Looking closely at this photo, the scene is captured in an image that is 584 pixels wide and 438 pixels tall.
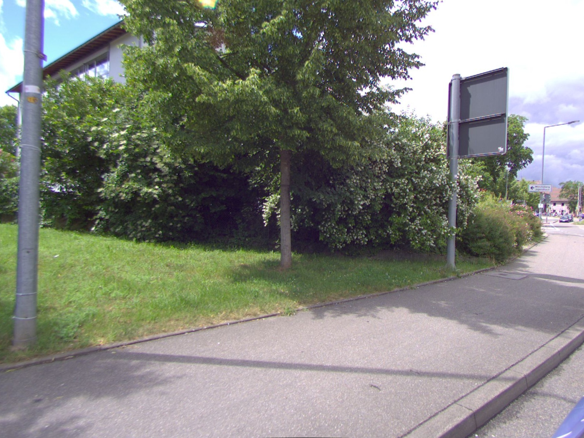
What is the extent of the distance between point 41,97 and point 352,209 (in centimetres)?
684

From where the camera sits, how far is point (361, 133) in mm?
6340

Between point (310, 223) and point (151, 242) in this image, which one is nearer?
point (151, 242)

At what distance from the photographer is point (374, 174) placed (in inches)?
370

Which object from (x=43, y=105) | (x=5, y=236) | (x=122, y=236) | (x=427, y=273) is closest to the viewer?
(x=43, y=105)

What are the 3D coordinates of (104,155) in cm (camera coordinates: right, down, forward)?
(-562, -184, 1107)

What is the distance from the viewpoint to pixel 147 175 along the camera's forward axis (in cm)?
1078

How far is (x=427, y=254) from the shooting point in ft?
33.8

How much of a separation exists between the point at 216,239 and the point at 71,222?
5.46m

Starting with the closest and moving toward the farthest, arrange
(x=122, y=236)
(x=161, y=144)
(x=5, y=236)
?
1. (x=161, y=144)
2. (x=5, y=236)
3. (x=122, y=236)

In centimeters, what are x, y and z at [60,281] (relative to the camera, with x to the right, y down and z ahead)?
(-353, 92, 567)

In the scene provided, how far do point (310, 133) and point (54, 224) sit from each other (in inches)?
443

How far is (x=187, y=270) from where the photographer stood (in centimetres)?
701

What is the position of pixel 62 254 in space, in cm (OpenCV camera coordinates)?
(-458, 69, 746)

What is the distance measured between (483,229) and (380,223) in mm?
2890

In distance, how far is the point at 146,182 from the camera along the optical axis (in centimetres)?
1038

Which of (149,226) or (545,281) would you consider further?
(149,226)

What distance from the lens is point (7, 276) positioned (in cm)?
573

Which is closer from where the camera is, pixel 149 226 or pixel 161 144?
pixel 161 144

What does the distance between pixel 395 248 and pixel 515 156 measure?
53.4 m

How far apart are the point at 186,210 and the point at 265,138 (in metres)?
5.39

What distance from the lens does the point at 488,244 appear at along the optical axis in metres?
9.84

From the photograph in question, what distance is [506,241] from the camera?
10.1m
